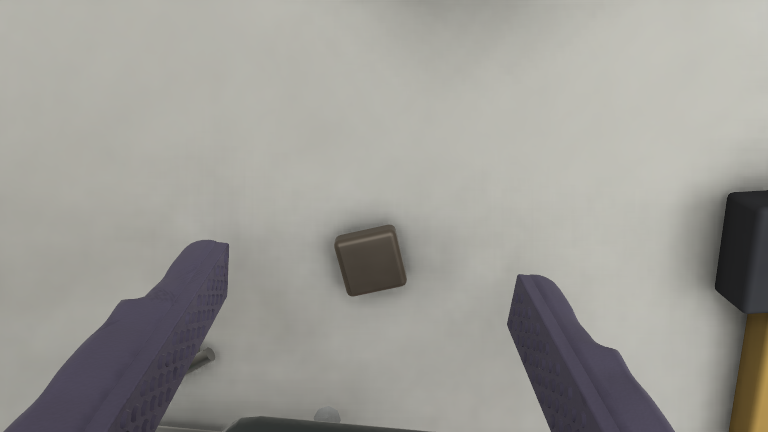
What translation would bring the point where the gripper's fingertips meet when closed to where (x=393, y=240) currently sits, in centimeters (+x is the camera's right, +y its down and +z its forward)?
(0.6, -1.2, 1.5)

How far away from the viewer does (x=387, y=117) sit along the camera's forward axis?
0.584ft

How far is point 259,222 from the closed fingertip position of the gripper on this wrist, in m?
0.05

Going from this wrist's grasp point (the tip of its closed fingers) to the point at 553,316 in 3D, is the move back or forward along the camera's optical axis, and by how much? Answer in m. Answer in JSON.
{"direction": "back", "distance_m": 0.024}

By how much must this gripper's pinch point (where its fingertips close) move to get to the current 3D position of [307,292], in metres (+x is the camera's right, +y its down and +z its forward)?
(-0.022, 0.006, 0.029)

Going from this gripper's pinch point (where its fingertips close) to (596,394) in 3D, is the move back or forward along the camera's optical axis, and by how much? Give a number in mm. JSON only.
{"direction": "back", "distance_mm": 54}

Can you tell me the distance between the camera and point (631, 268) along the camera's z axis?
0.639 ft

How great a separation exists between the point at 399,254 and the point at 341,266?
0.061 feet

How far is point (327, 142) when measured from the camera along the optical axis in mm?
180

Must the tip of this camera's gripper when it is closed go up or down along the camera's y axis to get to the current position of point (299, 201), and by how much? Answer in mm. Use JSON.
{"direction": "up", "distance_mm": 24}

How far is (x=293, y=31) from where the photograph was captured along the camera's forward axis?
17.0cm

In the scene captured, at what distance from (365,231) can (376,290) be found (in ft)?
0.06

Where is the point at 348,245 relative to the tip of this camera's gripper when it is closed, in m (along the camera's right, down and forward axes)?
(-0.008, -0.010, 0.015)

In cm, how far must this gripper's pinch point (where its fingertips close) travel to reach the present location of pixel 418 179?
3.8

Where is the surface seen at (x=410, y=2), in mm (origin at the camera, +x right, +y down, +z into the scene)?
(8, -61, 167)

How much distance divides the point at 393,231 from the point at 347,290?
25 millimetres

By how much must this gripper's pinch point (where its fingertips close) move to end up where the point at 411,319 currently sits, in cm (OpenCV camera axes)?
(1.3, 1.6, 3.3)

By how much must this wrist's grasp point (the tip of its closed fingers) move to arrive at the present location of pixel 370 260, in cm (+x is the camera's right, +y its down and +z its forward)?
(-0.1, -0.6, 1.7)

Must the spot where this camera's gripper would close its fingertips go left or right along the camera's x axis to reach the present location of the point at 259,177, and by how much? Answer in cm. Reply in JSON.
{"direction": "left", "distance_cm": 3.5}

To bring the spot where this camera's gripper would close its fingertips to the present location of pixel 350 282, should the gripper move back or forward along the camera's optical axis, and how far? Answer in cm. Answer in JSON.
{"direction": "forward", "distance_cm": 1.9}
